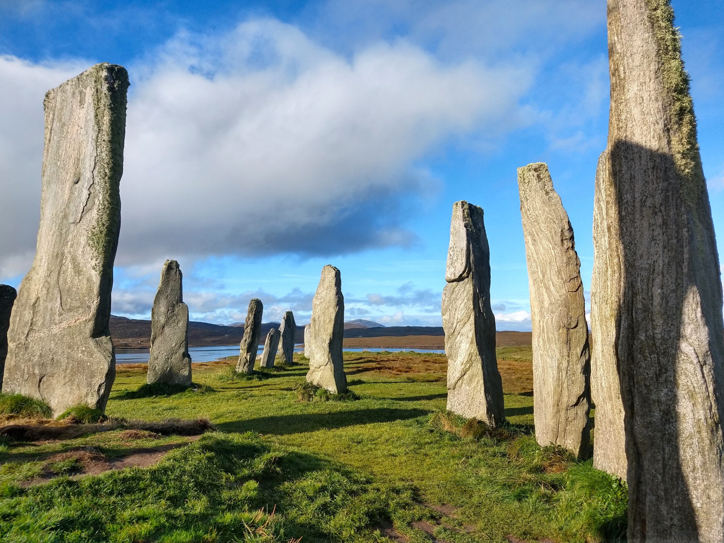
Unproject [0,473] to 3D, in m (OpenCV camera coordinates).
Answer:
(-3.61, 2.01, 4.84)

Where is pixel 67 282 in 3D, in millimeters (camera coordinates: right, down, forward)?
(-5285, 190, 8711)

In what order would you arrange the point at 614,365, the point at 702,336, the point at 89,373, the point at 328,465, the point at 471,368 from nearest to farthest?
the point at 702,336 < the point at 614,365 < the point at 328,465 < the point at 89,373 < the point at 471,368

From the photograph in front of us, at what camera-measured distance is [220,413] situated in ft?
38.7

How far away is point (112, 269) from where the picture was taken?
887cm

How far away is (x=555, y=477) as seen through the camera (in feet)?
21.4

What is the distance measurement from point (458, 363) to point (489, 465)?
2887 millimetres

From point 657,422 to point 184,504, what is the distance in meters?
4.16

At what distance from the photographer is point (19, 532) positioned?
11.6ft

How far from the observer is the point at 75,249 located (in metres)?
8.80

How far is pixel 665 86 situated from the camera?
367cm

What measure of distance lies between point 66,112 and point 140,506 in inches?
322

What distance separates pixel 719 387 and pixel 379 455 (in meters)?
5.72

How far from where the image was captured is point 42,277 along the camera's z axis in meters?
8.88

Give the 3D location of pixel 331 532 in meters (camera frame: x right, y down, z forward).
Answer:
(-0.31, 2.63, 4.90)

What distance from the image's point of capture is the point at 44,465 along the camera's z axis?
200 inches

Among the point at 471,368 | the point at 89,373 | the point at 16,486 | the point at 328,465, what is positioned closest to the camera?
the point at 16,486

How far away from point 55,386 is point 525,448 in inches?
312

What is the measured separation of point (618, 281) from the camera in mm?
3775

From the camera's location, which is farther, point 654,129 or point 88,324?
point 88,324

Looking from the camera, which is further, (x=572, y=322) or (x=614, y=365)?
(x=572, y=322)

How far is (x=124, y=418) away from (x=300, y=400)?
5.58m
